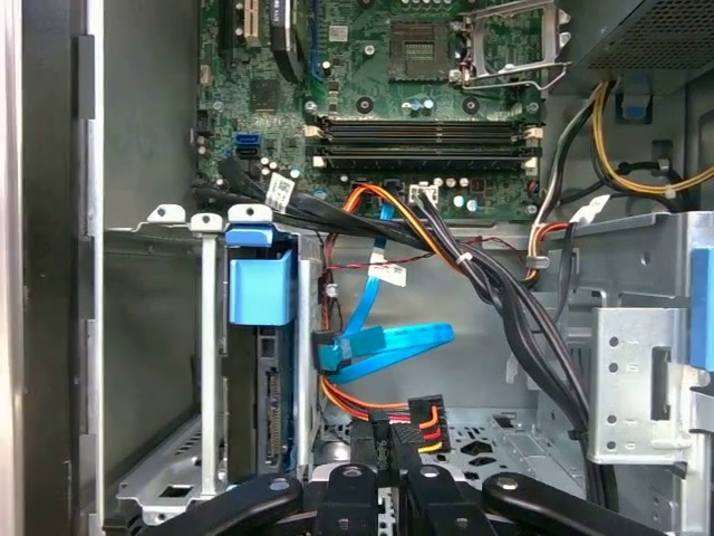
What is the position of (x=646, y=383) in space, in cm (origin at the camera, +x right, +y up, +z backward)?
(11.3, -4.2, -16.9)

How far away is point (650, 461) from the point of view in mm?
169

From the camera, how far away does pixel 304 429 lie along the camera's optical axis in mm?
189

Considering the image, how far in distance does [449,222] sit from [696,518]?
20.7 cm

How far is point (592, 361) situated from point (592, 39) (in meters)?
0.193

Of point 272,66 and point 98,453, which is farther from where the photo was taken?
point 272,66

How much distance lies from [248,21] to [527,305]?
0.259 m

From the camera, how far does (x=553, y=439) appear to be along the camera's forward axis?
29.0cm

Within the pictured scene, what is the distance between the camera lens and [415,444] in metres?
0.140

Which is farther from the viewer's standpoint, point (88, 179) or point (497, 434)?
point (497, 434)

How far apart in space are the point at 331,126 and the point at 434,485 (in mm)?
253

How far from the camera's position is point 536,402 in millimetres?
332

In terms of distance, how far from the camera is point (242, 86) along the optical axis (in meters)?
0.315

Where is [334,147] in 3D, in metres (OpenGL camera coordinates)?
(-0.014, 0.087, -0.309)

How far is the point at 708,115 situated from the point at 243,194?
0.315 meters

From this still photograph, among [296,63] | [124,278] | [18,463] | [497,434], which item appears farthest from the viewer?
[497,434]

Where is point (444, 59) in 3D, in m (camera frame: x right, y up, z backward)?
(0.063, 0.149, -0.308)

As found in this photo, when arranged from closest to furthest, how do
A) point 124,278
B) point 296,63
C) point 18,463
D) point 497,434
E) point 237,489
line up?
point 237,489
point 18,463
point 124,278
point 296,63
point 497,434

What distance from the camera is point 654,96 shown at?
1.041ft

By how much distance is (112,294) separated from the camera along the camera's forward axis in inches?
8.60

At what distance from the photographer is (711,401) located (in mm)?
166

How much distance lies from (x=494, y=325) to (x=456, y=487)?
24.2 centimetres

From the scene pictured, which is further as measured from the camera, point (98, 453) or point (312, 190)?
point (312, 190)
